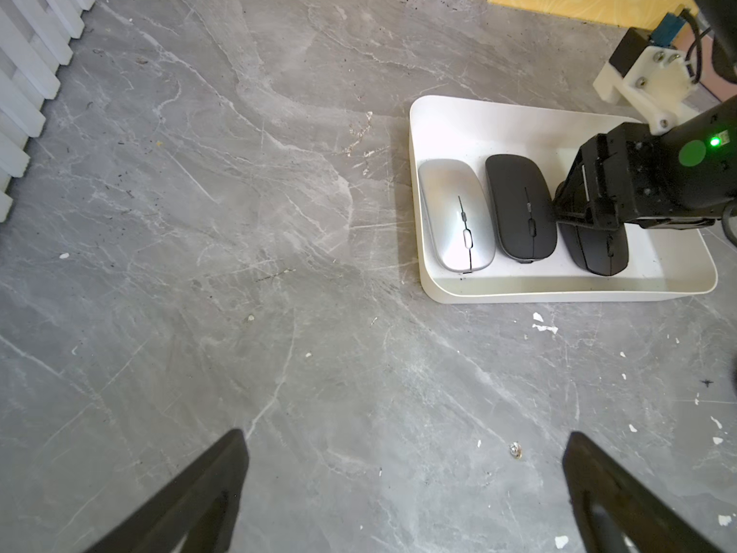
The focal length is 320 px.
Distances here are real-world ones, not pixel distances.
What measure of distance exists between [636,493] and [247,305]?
239 mm

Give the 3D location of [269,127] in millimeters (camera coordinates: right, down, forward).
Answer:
(-92, -133, 313)

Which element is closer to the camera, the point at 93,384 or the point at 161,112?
the point at 93,384

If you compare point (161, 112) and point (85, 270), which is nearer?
point (85, 270)

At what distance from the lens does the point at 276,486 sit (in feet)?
0.704

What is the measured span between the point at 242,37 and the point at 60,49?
151 millimetres

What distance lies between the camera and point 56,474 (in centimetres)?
20.9

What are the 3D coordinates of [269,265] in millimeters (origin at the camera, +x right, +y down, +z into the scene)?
(-76, -8, 265)

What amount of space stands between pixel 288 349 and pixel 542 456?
0.201 metres

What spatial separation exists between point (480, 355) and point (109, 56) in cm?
42.2

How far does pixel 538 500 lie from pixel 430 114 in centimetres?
31.3

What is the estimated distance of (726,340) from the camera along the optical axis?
0.276 metres

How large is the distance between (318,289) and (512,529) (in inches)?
8.20

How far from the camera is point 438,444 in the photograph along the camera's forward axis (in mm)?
229

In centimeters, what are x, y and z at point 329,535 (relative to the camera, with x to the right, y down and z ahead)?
(-2.3, 15.0, 20.7)

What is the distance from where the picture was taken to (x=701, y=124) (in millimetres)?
191

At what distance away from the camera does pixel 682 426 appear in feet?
0.806

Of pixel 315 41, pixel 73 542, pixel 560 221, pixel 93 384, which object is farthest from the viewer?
pixel 315 41

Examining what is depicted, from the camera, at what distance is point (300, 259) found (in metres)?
0.269

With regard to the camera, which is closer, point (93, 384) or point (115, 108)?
point (93, 384)

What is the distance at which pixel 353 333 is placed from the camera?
0.252 meters

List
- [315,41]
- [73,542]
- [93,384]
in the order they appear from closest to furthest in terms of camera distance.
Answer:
[73,542]
[93,384]
[315,41]

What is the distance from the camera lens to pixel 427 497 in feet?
0.714
